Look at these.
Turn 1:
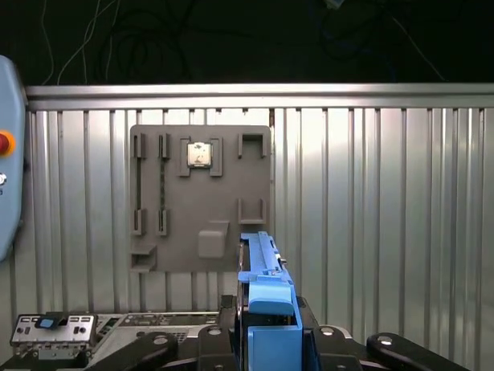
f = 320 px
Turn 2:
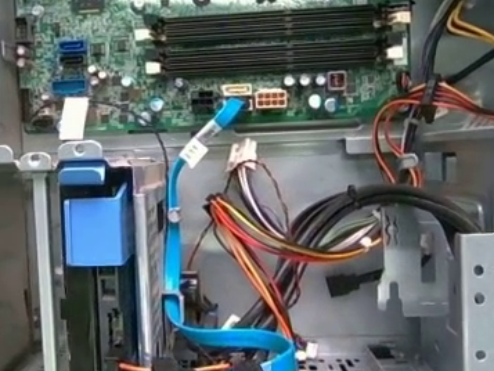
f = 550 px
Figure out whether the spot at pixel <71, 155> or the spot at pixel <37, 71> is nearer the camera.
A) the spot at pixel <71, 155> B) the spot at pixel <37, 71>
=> A)
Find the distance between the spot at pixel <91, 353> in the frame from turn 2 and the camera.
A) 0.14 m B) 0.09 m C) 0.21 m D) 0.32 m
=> C)
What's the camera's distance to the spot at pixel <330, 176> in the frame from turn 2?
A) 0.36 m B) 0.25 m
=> A)
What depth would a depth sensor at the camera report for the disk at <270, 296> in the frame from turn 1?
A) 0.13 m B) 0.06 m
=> A)
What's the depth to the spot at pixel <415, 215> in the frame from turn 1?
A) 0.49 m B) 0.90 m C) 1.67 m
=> A)
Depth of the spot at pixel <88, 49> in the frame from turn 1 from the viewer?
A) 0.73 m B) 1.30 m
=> B)
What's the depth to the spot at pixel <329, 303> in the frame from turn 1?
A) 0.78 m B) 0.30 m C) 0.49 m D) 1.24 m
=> C)
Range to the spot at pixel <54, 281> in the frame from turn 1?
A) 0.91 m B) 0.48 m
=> B)
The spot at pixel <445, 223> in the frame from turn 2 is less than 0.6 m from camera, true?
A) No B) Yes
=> B)
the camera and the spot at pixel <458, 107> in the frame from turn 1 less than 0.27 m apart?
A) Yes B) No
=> B)
